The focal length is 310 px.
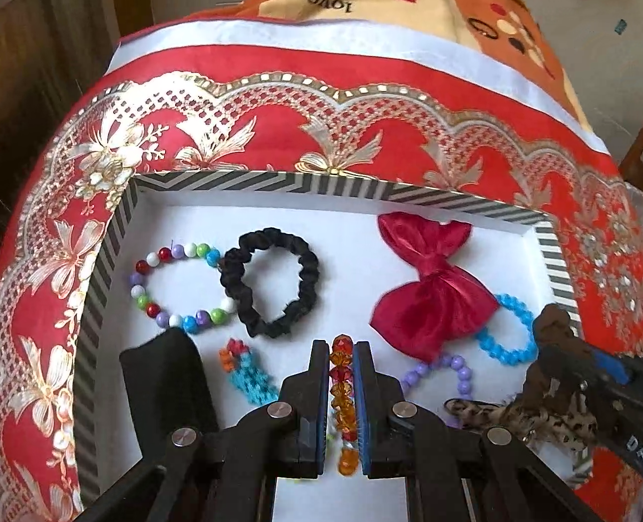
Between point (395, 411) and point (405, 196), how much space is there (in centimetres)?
16.3

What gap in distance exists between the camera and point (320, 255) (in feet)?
0.678

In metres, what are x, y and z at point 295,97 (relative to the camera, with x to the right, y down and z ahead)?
(-0.024, -0.144, 0.244)

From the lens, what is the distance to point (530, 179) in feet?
0.908

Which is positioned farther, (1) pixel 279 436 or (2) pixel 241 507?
(1) pixel 279 436

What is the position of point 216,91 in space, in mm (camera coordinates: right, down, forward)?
(-96, -154, 238)

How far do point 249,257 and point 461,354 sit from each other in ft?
0.500

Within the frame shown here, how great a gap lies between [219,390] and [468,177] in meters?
0.272

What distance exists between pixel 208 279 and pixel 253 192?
0.214ft

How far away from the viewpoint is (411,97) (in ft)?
0.834

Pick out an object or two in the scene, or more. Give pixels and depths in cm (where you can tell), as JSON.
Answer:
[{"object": "black scrunchie", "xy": [270, 292], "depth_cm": 19.1}, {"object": "purple bead bracelet", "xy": [442, 377]}, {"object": "blue bead bracelet", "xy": [513, 331]}, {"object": "multicoloured bead bracelet", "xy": [176, 286]}, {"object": "black pouch", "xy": [161, 386], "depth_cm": 12.1}, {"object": "red satin bow", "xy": [433, 296], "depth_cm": 18.1}]

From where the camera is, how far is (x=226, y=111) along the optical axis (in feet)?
0.774

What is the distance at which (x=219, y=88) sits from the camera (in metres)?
0.239

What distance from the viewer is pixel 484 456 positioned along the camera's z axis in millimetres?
57

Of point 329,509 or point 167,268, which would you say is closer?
point 329,509

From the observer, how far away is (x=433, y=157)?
25.8cm

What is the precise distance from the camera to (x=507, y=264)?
22.6cm

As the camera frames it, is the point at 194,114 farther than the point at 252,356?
Yes
